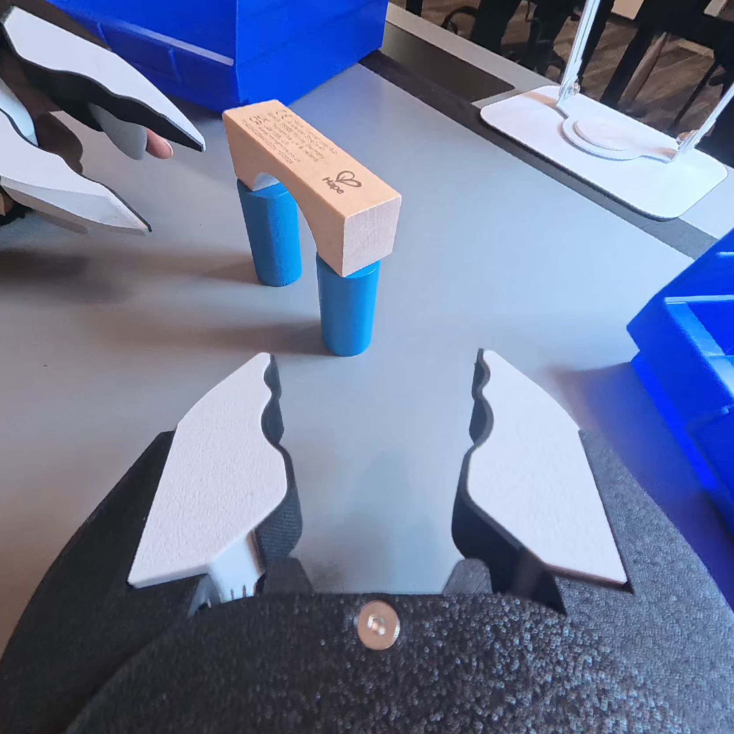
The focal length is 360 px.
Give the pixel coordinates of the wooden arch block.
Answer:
(316, 185)

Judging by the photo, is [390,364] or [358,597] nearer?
[358,597]

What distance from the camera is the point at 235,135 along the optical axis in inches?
6.58

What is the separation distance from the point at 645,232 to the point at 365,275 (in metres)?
0.283

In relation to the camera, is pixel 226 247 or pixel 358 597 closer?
pixel 358 597

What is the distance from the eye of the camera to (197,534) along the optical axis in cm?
6.6

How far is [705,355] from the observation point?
159 millimetres

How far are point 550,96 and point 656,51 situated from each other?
6.438ft

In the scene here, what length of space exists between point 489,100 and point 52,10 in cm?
39.4

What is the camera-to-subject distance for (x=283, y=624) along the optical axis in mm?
49

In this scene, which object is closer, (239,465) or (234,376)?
(239,465)

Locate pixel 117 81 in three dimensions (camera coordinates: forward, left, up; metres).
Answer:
(0.194, 0.130, 0.148)

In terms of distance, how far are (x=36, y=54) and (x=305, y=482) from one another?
0.803 feet

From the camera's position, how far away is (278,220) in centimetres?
19.4

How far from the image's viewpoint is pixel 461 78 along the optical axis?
1.443ft

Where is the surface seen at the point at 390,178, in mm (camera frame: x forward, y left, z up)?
(311, -20, 161)

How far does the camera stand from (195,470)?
7.9cm

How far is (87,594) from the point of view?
0.188ft
